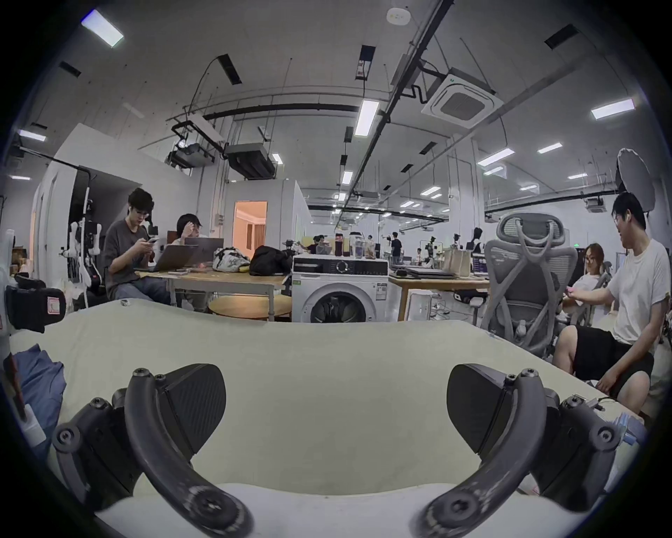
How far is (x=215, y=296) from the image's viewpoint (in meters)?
1.568

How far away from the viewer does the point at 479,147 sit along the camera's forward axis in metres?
5.073

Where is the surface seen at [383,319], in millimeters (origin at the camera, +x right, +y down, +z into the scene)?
(300, 322, 1219)

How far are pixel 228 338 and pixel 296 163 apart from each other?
8.505 meters

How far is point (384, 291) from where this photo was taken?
1.193m

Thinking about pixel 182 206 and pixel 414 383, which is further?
pixel 182 206

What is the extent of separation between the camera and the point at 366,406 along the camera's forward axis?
34.9 cm

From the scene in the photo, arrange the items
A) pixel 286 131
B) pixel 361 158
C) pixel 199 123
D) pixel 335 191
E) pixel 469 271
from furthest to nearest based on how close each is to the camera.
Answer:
1. pixel 335 191
2. pixel 361 158
3. pixel 286 131
4. pixel 199 123
5. pixel 469 271

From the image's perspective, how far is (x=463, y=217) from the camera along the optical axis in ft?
17.257

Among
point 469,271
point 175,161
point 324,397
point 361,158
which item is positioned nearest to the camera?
point 324,397

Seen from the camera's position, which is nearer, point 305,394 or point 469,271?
point 305,394

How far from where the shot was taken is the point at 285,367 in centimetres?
48.7

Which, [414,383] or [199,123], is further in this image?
[199,123]

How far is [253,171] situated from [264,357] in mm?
5835

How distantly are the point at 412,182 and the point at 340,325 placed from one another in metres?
8.617

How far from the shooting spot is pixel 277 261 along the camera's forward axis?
1.102 meters

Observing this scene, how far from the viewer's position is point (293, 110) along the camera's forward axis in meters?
4.614

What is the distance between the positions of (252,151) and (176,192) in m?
2.461

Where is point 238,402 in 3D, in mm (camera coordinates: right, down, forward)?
(-201, 275, 317)

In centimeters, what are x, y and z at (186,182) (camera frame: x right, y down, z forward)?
(-437.3, -253.6, 436.7)

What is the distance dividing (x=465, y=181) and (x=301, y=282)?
6.654 m

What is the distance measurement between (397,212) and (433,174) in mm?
2224

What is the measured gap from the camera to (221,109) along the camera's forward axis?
3.668 metres
